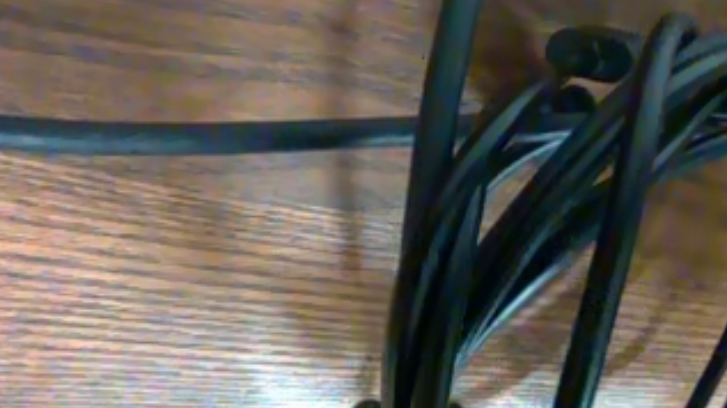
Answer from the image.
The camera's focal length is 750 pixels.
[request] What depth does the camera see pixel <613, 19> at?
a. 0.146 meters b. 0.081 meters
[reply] a
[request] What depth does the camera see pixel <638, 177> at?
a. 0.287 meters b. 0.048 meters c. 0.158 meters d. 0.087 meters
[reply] d
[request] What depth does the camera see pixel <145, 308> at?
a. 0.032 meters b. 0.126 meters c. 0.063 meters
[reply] b
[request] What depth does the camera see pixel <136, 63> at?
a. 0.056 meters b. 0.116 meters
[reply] b
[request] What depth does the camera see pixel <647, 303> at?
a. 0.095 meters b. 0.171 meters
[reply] b
